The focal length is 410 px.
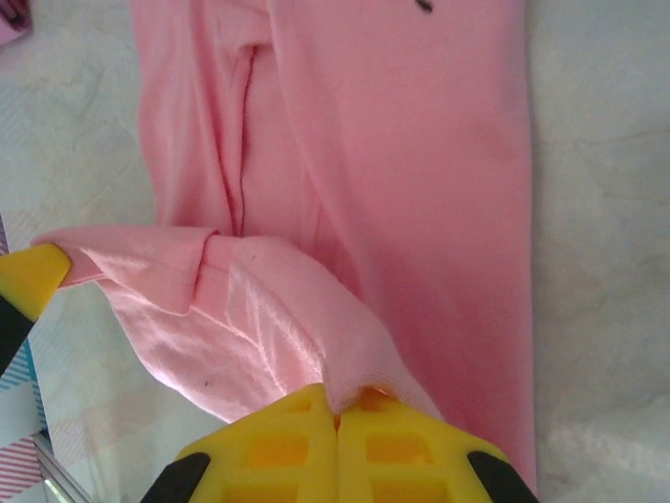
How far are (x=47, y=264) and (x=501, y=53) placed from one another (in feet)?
0.713

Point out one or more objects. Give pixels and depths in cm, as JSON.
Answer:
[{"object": "pink t-shirt", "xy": [419, 156], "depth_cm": 14.6}]

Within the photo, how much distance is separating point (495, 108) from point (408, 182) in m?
0.037

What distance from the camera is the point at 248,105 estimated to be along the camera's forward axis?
0.200 metres

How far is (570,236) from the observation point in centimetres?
12.9

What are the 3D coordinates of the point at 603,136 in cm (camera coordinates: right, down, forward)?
(8.0, -3.4, 11.9)

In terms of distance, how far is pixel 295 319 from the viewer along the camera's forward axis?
0.120m

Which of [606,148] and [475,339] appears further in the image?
[475,339]

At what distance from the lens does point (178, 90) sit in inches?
8.74

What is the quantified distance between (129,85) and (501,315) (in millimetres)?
267

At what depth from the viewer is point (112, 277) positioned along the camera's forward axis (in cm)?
20.9

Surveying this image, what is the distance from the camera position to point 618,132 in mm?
117

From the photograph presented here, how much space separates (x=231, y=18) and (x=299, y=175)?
80 mm

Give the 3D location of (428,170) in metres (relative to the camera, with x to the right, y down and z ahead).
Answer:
(0.035, -0.029, 0.145)

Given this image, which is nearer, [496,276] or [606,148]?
[606,148]

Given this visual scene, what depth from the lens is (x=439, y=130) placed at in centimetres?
14.0

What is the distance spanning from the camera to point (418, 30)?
137 millimetres

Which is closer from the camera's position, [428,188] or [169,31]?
[428,188]
